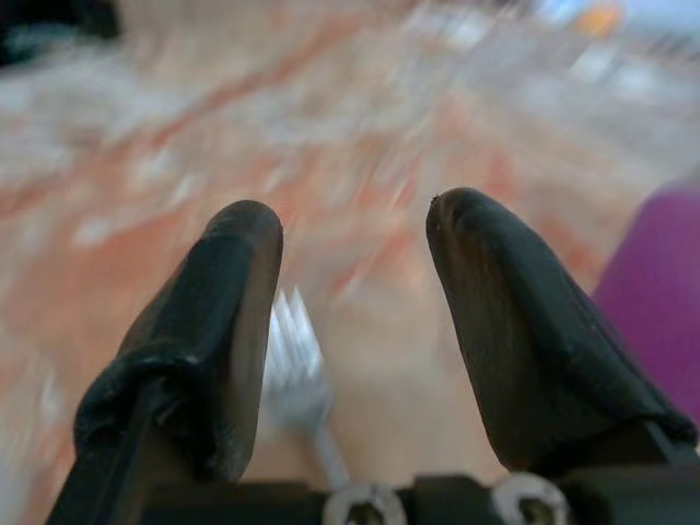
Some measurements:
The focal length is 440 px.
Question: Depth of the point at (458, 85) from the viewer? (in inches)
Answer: Roughly 16.9 inches.

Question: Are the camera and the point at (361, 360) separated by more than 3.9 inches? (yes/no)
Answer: yes

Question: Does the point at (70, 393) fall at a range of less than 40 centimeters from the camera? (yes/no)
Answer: yes

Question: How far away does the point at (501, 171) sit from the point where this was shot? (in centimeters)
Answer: Roughly 31.4 centimeters.

